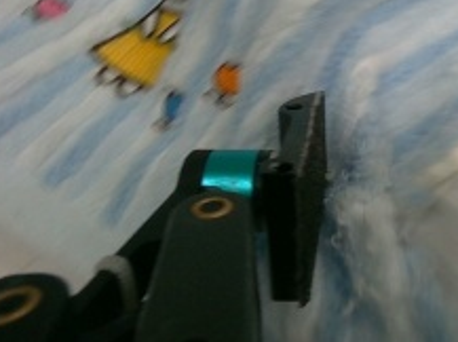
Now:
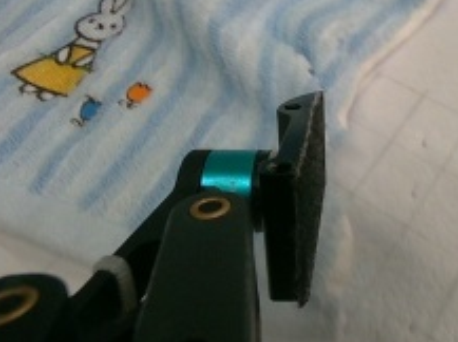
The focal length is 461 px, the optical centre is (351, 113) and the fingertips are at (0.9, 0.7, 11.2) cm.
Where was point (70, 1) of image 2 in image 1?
out of view
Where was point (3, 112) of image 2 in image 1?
[77, 108]
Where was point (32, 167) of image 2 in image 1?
[105, 186]
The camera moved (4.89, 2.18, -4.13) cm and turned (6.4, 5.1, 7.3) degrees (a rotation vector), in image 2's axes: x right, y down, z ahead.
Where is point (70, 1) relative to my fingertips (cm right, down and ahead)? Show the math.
In image 1: out of view, so can't triangulate
Estimated depth ≈ 19.0 cm
Right of the camera = (x - centre x) × depth / focal length = (70 - 351) × 19.0 / 461 = -11.6 cm
Down from the camera = (y - centre y) × depth / focal length = (1 - 113) × 19.0 / 461 = -4.6 cm
Offset = (right, down, depth) - fingertips = (-11.6, -4.6, 19.0) - (0.9, 0.7, 11.2) = (-12.5, -5.3, 7.8) cm
Between the fingers? no
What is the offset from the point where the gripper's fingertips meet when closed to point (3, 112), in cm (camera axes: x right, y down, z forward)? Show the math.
In image 1: (77, 108)
Lens distortion: small
Without the rotation = (77, 108) rotated by (-6.4, -5.1, -7.3) degrees = (20, 201)
Shift in y = 201 - 112 = 89 px
Pixels from centre = 201 - 113 = 88 px
Depth = (focal length × move down - pixels from centre × move ahead) / shift = (461 × 2.18 - 88 × (-4.13)) / 89 = (1004.98 - (-363.44)) / 89 = 1368.42 / 89 = 15.4 cm
Right of the camera ≈ -11.8 cm
Down from the camera ≈ 0.0 cm
Offset = (right, down, depth) - fingertips = (-11.8, 0.0, 15.4) - (0.9, 0.7, 11.2) = (-12.7, -0.7, 4.2) cm
Between the fingers? no
